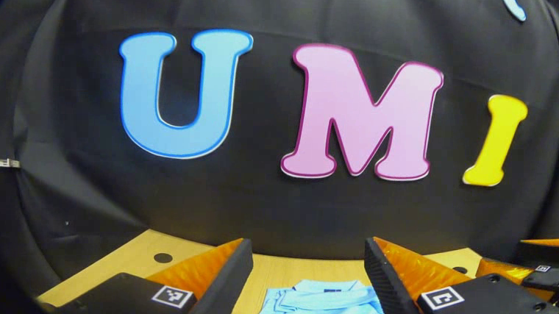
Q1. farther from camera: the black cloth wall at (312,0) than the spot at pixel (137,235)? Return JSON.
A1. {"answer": false}

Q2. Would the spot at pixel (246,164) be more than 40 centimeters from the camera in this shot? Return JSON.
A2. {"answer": true}

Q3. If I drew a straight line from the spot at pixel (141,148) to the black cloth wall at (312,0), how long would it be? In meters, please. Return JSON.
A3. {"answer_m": 0.547}

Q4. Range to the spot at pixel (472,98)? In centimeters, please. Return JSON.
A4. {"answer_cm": 41.4}

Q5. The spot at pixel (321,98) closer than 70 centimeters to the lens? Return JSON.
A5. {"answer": true}

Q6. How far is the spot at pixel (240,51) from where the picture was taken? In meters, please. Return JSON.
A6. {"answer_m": 0.429}

